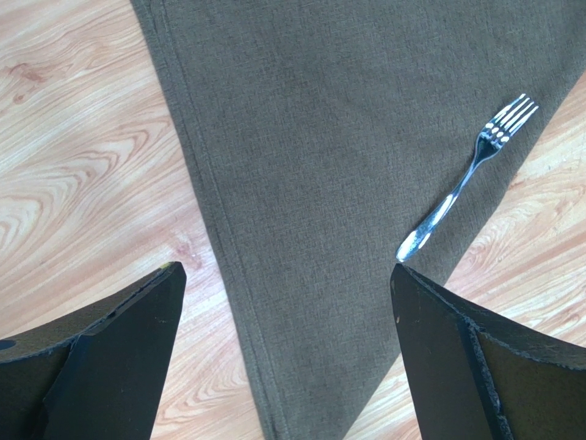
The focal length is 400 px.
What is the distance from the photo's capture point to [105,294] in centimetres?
32.3

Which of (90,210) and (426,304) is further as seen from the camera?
(90,210)

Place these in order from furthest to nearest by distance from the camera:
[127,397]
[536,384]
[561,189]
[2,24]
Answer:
[561,189] → [2,24] → [127,397] → [536,384]

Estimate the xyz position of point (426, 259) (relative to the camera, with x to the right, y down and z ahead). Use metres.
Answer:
(0.117, 0.034, 0.345)

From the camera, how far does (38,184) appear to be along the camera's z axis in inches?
12.07

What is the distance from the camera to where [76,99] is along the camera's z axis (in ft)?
0.99

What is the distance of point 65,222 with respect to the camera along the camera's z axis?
0.31 m

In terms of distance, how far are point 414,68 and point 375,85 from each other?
35mm

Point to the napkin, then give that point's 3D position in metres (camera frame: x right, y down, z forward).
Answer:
[332,138], at (0.033, -0.066, 0.324)

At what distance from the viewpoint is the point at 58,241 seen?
1.031 ft

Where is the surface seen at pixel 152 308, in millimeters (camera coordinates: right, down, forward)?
(-41, 25, 114)

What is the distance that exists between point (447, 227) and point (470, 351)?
276mm

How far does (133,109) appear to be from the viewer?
1.004ft

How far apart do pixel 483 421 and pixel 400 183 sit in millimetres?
271

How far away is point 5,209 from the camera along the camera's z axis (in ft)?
1.01

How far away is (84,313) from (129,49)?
266mm

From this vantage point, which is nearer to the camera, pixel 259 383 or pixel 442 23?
pixel 442 23

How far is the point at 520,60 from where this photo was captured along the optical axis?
33.1 centimetres
